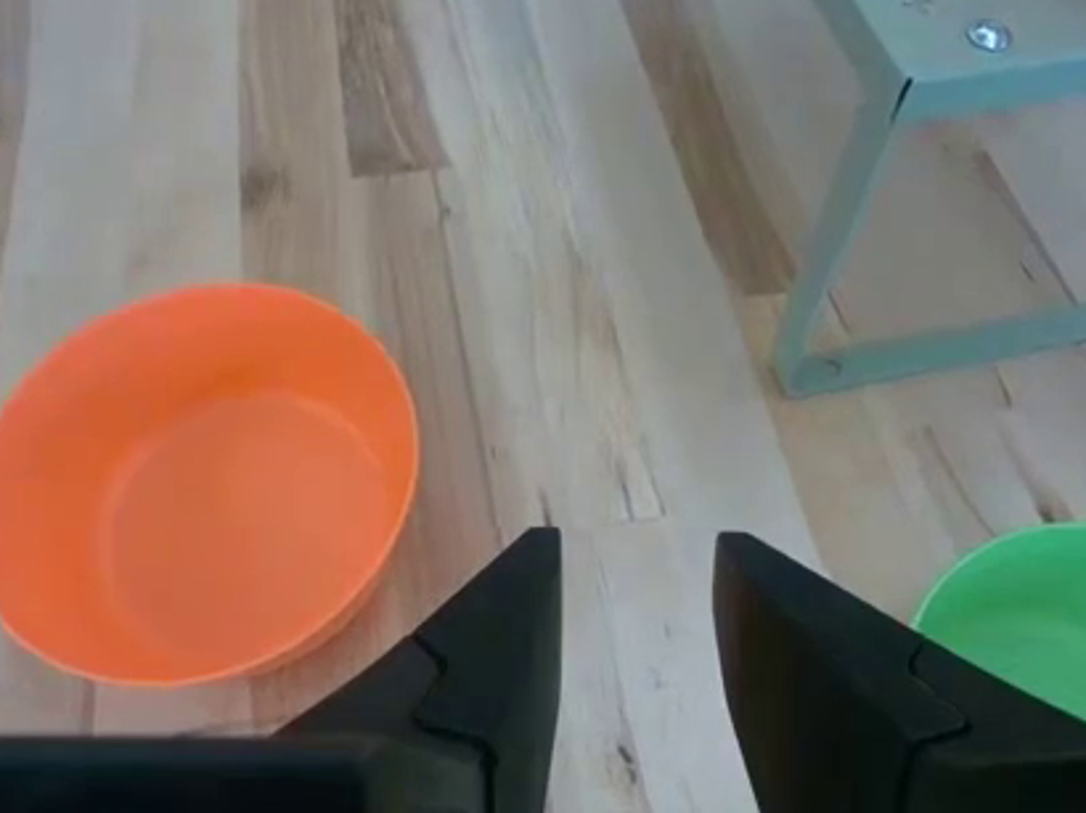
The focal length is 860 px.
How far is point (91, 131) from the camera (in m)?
0.348
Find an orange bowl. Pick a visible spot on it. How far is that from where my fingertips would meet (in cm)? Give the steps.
Where the fingertips would meet: pixel (642, 564), depth ≈ 10.9 cm
Orange bowl: pixel (197, 472), depth ≈ 27.1 cm
Ahead = object depth - fingertip depth = 27.1 - 10.9 = 16.2 cm
Right of the fingertips ≈ -12.5 cm
Down from the fingertips ≈ -0.1 cm
Total distance = sqrt(ahead^2 + right^2 + down^2) = sqrt(16.2^2 + (-12.5)^2 + (-0.1)^2) = 20.5 cm
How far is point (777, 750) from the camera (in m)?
0.083
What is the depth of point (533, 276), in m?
0.316
